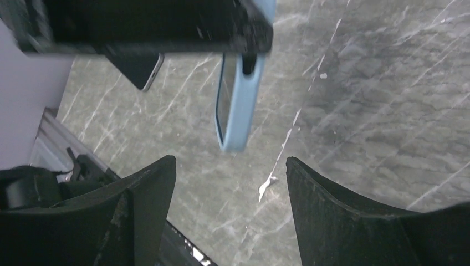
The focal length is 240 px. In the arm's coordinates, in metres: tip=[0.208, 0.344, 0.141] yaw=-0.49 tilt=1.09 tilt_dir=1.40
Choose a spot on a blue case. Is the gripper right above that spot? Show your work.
Blue case: at (232, 141)
Going straight down, the gripper lands at: (296, 162)
Error right in the picture ≈ 0.017 m (measured parallel to the ground, though from here the point appears left of the landing spot)
Error up in the picture ≈ 0.010 m
Picture right, in the arm's axes = (cos(yaw), sin(yaw)) = (cos(-0.49), sin(-0.49)) = (0.882, -0.471)
Picture up, in the arm's axes = (-sin(yaw), cos(yaw)) = (0.471, 0.882)
Move = error right × picture right + error up × picture up = 0.017 × (0.882, -0.471) + 0.010 × (0.471, 0.882) = (0.020, 0.001) m
New position = tip + move = (0.208, 0.344) + (0.020, 0.001) = (0.228, 0.345) m
Distance to move = √(0.020² + 0.001²) = 0.02002 m
Lined up (within 0.02 m)? 0.02002 ≥ 0.02, so no
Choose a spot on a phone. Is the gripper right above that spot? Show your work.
Phone: at (139, 67)
Going straight down, the gripper lands at: (296, 162)
Error right in the picture ≈ -0.251 m
Error up in the picture ≈ 0.153 m
Picture right, in the arm's axes = (cos(yaw), sin(yaw)) = (cos(-0.49), sin(-0.49)) = (0.882, -0.471)
Picture up, in the arm's axes = (-sin(yaw), cos(yaw)) = (0.471, 0.882)
Move = error right × picture right + error up × picture up = -0.251 × (0.882, -0.471) + 0.153 × (0.471, 0.882) = (-0.149, 0.253) m
New position = tip + move = (0.208, 0.344) + (-0.149, 0.253) = (0.059, 0.597) m
Distance to move = √((-0.149)² + 0.253²) = 0.294 m
Lined up (within 0.02 m)? 0.294 ≥ 0.02, so no
